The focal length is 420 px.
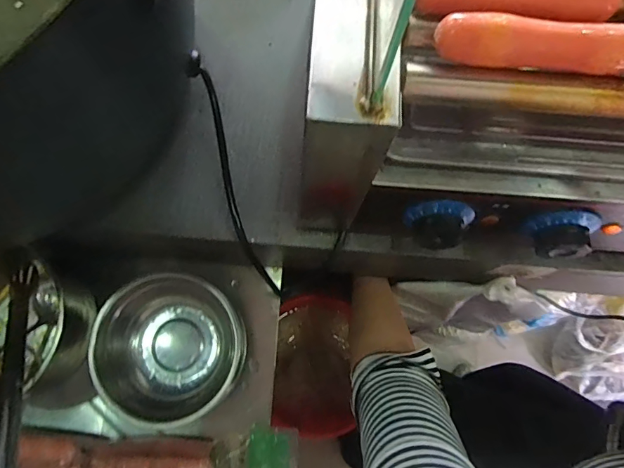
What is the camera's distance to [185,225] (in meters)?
0.422

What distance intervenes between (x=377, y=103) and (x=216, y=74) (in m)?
0.292

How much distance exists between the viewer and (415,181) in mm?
339

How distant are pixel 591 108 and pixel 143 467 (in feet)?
1.667

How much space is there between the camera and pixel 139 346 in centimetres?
47.4

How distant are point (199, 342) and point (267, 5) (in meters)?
0.405

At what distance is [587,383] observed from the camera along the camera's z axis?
1.117 m

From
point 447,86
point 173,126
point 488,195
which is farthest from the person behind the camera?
point 173,126

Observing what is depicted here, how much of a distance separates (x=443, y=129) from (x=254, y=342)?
34.4 cm

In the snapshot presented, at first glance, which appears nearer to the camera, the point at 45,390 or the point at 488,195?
the point at 488,195

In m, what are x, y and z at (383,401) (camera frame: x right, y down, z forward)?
(0.060, 0.144, 0.358)

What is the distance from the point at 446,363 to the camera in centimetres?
121.8

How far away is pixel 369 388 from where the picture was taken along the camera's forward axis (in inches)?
15.19

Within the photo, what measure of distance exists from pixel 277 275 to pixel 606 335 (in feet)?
3.292

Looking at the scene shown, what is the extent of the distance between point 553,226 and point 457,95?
16.2 centimetres

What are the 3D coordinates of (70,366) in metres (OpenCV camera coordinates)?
(-0.290, 0.159, 0.482)

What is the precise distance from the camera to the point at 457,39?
0.256m

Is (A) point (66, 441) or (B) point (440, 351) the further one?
(B) point (440, 351)

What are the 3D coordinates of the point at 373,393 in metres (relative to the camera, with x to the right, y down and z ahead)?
(0.055, 0.145, 0.376)

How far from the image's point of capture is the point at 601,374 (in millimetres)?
1103

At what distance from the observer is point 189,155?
0.440 metres

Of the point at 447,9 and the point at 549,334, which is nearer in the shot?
the point at 447,9

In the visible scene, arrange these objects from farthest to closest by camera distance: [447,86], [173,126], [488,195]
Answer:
[173,126] > [488,195] > [447,86]
